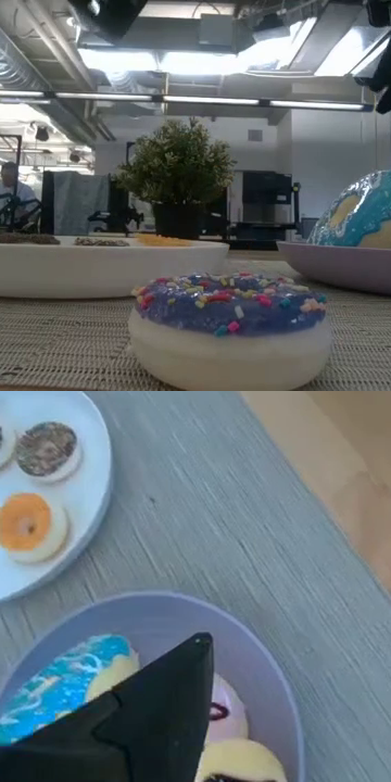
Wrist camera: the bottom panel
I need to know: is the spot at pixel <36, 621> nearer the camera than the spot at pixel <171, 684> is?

no

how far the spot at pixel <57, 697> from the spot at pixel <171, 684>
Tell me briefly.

Roughly 18.1 centimeters.

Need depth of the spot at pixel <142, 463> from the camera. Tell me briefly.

About 36.7 centimeters from the camera.

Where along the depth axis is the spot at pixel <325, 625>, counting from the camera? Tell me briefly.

It's roughly 28.5 centimeters from the lens.

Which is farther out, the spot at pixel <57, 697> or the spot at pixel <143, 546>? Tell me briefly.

the spot at pixel <143, 546>

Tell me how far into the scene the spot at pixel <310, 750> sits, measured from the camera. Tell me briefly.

About 26.5 centimeters from the camera.

